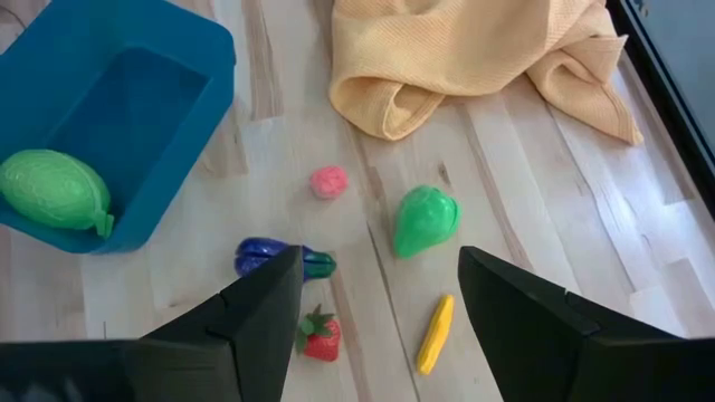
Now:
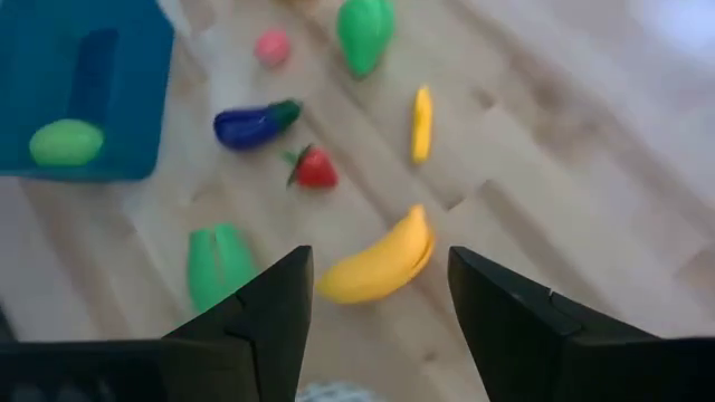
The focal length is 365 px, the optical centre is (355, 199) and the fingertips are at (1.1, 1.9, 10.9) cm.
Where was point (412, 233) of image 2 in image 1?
out of view
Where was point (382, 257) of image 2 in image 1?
out of view
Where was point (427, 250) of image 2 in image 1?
out of view
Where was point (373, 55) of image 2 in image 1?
[419, 245]
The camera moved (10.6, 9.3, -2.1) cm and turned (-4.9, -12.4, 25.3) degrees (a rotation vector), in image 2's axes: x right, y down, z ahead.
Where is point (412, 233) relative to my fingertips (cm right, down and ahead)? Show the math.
Same point in image 1: out of view, so can't triangulate
Depth by eye ≈ 26.0 cm
Right of the camera = (x − centre x) × depth / focal length = (412 − 355) × 26.0 / 365 = 4.1 cm
Down from the camera = (y − centre y) × depth / focal length = (233 − 199) × 26.0 / 365 = 2.4 cm
Offset = (right, down, depth) − fingertips = (4.1, 2.4, 26.0) − (1.1, 1.9, 10.9) = (3.0, 0.5, 15.1) cm
If I closed now, would that point be between the fingertips? no
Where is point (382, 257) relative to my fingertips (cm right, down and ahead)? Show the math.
Same point in image 1: out of view, so can't triangulate
Depth by eye ≈ 25.6 cm
Right of the camera = (x − centre x) × depth / focal length = (382 − 355) × 25.6 / 365 = 1.9 cm
Down from the camera = (y − centre y) × depth / focal length = (257 − 199) × 25.6 / 365 = 4.1 cm
Offset = (right, down, depth) − fingertips = (1.9, 4.1, 25.6) − (1.1, 1.9, 10.9) = (0.8, 2.2, 14.7) cm
If I closed now, would that point be between the fingertips? no
